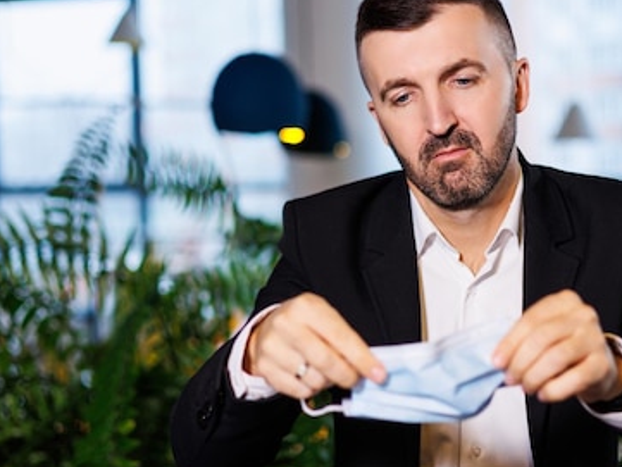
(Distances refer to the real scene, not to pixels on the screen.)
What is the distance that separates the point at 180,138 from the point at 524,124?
9.89ft

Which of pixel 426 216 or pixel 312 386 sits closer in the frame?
pixel 312 386

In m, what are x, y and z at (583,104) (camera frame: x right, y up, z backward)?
(1.99, 0.94, -9.40)

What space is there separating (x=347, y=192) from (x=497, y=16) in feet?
1.35

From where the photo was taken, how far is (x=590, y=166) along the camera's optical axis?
379 inches

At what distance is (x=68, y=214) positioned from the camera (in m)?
3.54

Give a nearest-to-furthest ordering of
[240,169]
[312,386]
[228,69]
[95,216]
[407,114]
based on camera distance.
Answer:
[312,386]
[407,114]
[95,216]
[228,69]
[240,169]

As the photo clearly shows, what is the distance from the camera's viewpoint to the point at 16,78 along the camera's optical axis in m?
11.1

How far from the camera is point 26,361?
321cm

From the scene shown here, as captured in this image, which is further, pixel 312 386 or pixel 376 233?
pixel 376 233

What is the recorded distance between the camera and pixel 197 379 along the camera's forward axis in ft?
6.36

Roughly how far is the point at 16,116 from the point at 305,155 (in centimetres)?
414

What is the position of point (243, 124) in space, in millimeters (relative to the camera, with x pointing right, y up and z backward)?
(-298, 483, -5797)

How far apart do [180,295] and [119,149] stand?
1.49 feet

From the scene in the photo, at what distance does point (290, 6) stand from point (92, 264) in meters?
6.53

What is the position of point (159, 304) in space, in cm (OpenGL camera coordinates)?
(-40, -19, -348)

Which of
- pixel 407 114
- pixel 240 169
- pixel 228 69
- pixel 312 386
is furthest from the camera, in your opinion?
pixel 240 169

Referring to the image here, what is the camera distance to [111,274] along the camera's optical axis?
142 inches

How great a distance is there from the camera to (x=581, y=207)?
2.21 meters

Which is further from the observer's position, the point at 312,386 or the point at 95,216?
the point at 95,216

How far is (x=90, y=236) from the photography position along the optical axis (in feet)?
11.7

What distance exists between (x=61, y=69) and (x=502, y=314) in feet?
30.3

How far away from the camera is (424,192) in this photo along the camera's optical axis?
84.1 inches
